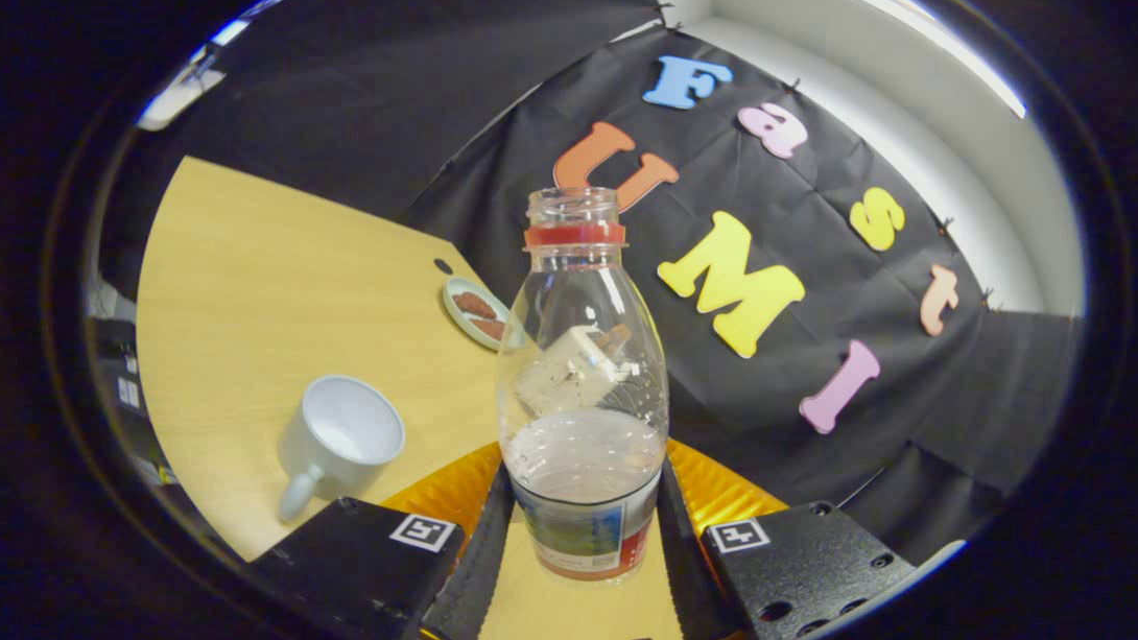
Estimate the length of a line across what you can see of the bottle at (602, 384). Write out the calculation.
Physical size ≈ 5.3 cm
Opposite edges: (498, 384), (666, 384)
Size in pixels = 666 − 498 = 168 px
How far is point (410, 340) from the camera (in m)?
0.493
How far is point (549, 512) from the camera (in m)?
0.095
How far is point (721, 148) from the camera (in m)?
0.886
